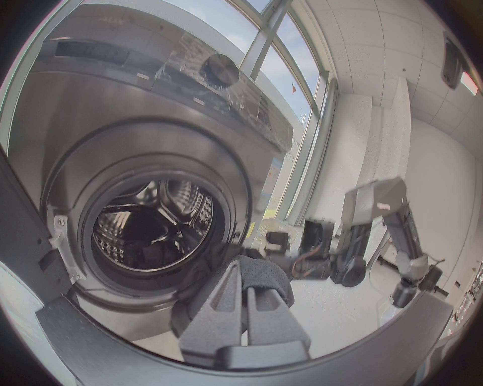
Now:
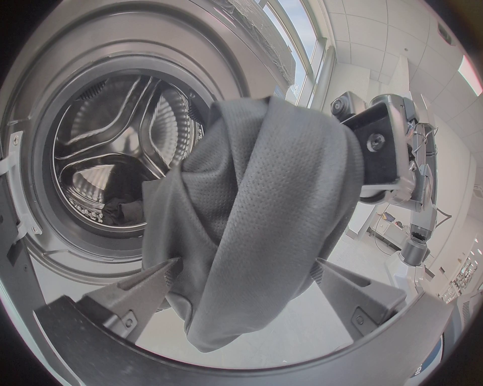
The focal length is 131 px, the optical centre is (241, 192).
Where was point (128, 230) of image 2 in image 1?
[150, 273]
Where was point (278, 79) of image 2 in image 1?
[275, 151]
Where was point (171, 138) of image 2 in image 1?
[184, 189]
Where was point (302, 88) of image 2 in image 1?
[307, 123]
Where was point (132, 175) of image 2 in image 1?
[148, 218]
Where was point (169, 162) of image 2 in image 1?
[183, 208]
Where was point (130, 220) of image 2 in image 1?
[150, 261]
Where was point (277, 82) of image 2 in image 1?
[274, 154]
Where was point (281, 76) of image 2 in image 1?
[278, 149]
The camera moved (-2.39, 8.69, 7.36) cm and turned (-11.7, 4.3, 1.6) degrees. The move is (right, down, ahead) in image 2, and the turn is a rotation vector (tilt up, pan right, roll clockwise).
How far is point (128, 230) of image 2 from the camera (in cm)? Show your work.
In image 1: (150, 273)
Lens distortion: too large to triangulate
Depth ≈ 22.2 cm
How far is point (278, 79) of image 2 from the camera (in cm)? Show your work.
In image 1: (275, 151)
Lens distortion: too large to triangulate
Depth ≈ 23.7 cm
